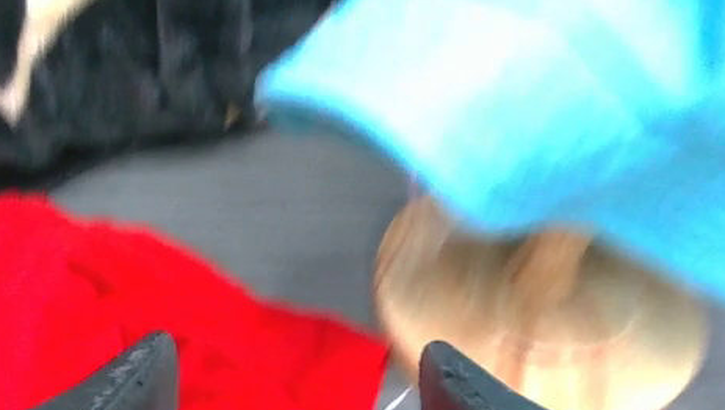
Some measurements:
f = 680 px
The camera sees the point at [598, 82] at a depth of 16.9 centimetres.
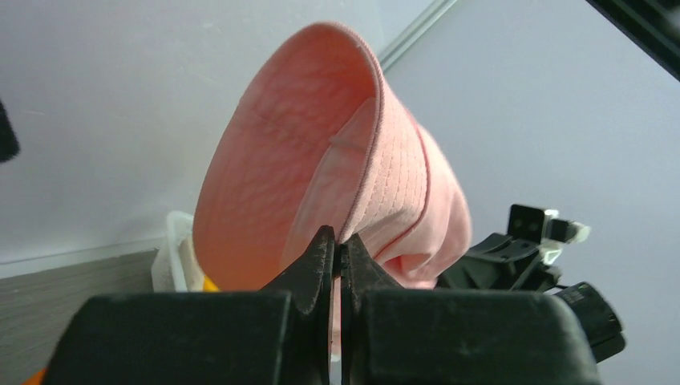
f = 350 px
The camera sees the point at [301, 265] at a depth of 9.8 centimetres.
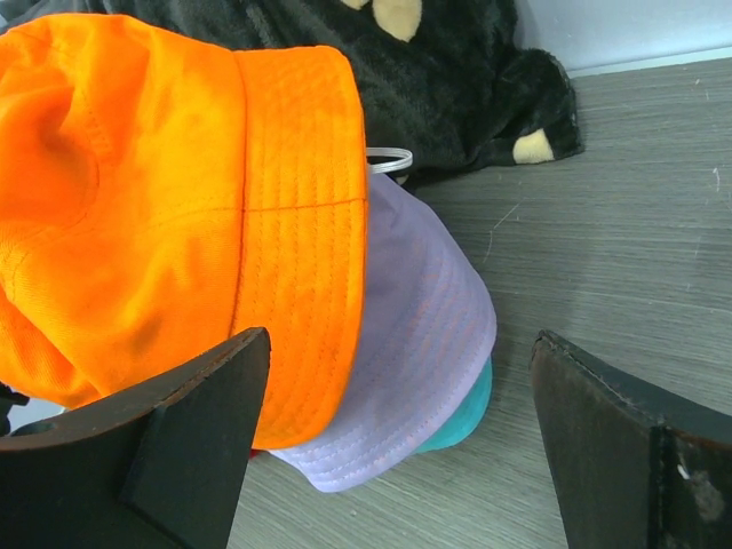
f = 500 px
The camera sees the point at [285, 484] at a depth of 40.3 centimetres.
